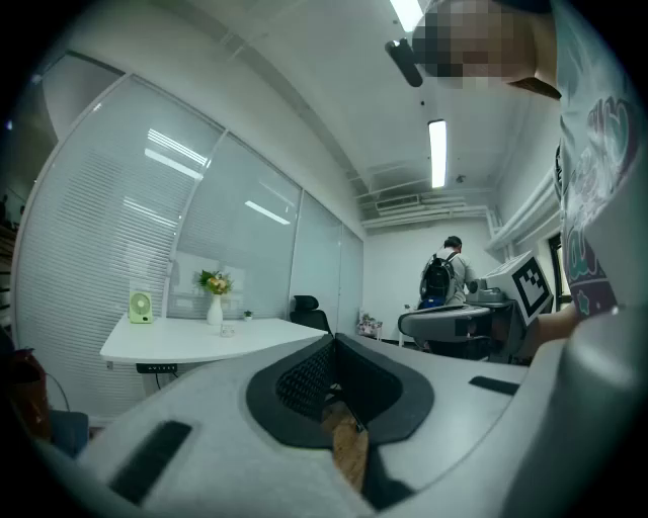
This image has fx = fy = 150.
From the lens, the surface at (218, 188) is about 985 millimetres away.
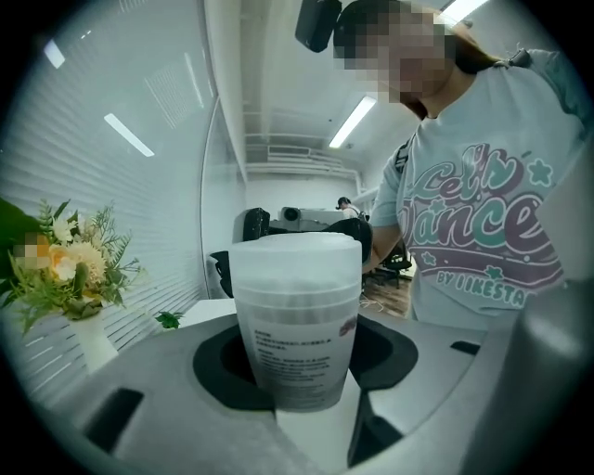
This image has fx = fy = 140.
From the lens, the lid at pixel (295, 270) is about 52 millimetres away.
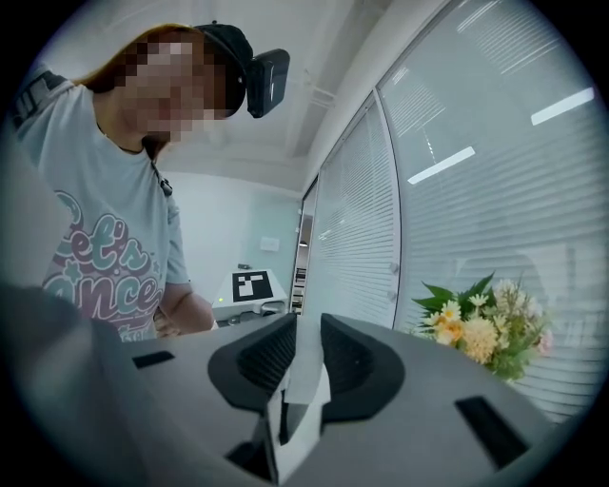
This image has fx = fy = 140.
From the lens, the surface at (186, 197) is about 1961 millimetres away.
